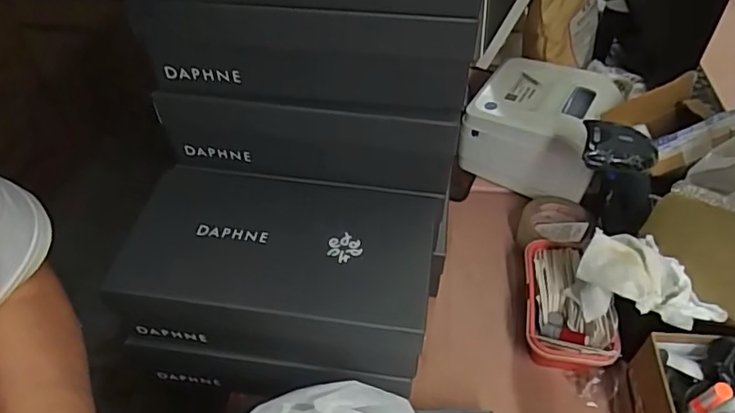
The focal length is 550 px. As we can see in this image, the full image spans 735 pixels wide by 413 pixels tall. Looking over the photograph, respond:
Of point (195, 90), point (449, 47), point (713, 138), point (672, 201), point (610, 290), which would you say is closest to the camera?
point (449, 47)

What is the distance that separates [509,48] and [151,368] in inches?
35.94

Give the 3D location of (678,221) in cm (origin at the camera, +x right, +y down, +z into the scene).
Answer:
(36.0, 1.8, 64.0)

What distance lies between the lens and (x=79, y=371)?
0.342 metres

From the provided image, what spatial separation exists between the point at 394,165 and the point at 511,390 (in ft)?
1.024

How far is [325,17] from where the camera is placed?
451 millimetres

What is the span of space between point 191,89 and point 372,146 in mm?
180

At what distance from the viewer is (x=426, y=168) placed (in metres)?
0.546

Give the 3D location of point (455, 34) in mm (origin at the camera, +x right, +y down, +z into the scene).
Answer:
(73, -143, 459)

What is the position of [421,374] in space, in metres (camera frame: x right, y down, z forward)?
(0.065, 0.201, 0.661)

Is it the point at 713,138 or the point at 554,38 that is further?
the point at 554,38

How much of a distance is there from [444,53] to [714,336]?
39.5 cm

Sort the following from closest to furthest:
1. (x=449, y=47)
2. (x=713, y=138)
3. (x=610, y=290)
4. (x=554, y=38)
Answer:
(x=449, y=47), (x=610, y=290), (x=713, y=138), (x=554, y=38)

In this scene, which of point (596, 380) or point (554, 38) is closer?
point (596, 380)

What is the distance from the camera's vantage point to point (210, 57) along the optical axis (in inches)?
19.61

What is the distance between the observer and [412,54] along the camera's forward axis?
47.4 cm

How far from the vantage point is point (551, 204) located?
0.783m

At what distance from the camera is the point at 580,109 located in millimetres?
788

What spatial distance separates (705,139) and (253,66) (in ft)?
1.926

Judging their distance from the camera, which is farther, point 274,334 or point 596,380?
point 596,380

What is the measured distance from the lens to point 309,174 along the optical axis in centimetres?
58.5

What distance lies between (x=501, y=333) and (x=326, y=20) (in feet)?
1.465

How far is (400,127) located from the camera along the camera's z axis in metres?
0.517
